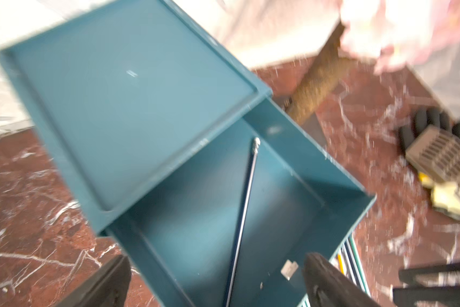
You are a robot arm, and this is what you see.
The distance from the camera to the teal drawer chest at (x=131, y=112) is 16.5cm.
Compared with the jaws, the teal drawer chest is off to the left.
The up/down move of the end effector in its own frame that lines it up with the teal drawer chest is 5.0cm up.
